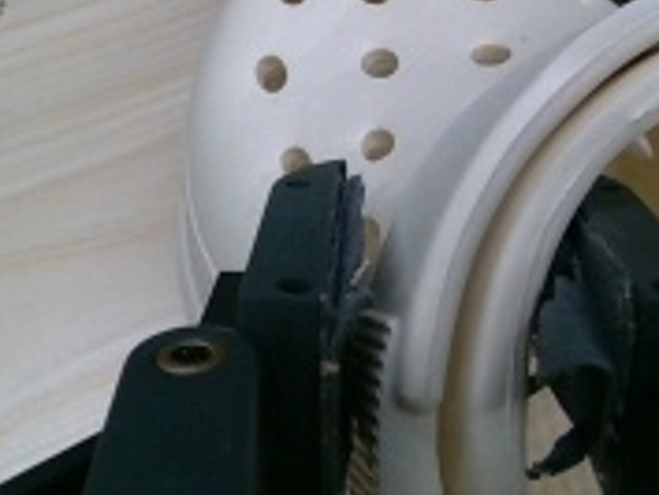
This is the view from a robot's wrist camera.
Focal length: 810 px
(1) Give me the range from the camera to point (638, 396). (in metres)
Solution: Around 0.07 meters
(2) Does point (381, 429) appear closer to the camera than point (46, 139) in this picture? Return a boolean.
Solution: True
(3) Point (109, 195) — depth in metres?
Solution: Around 0.22 meters
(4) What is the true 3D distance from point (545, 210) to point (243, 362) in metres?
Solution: Around 0.03 meters
